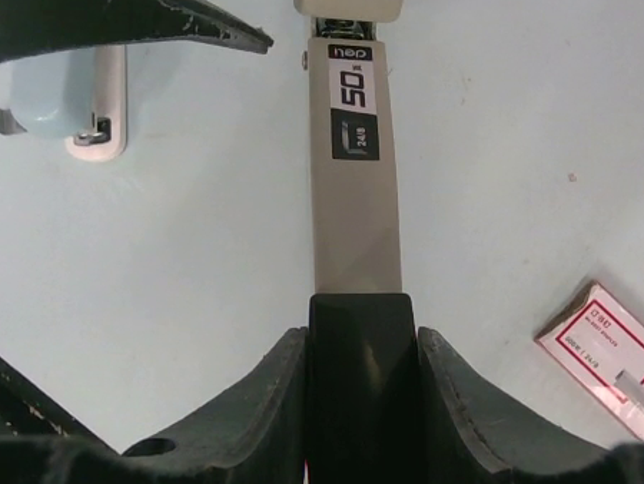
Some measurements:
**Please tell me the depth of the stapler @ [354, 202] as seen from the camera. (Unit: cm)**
approximately 15.6 cm

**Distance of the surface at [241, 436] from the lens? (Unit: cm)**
approximately 7.9 cm

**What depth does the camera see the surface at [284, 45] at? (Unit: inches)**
approximately 11.8 in

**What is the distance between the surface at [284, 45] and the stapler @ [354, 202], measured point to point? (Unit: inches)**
approximately 6.8 in

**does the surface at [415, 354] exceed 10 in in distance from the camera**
no

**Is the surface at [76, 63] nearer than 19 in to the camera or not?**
yes

